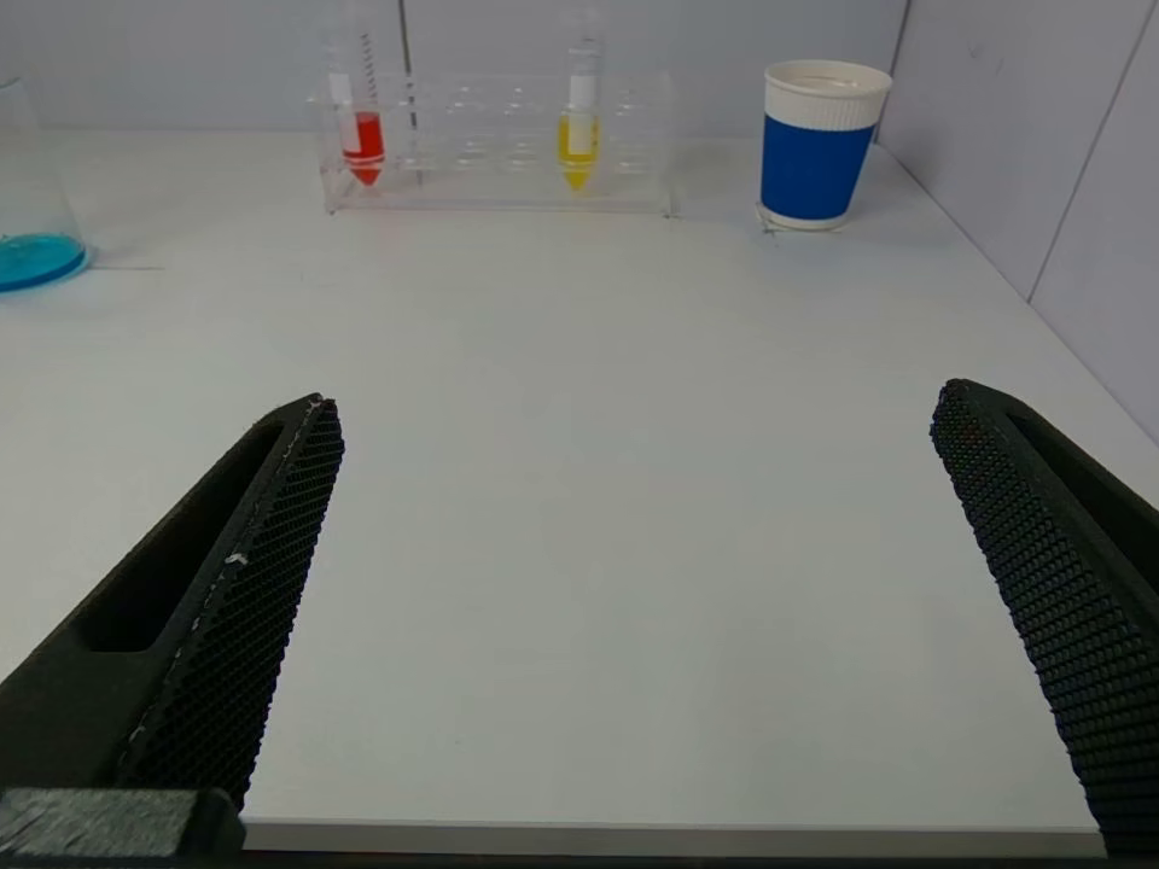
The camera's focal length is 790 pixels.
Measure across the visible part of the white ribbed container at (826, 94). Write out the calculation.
Actual size ≈ 10.9 cm
Opposite edges: (821, 229), (829, 60)
Size in pixels = √((829 - 821)² + (229 - 60)²) = 169 px
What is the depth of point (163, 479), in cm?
31.8
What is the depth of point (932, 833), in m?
0.21
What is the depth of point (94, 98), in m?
0.66
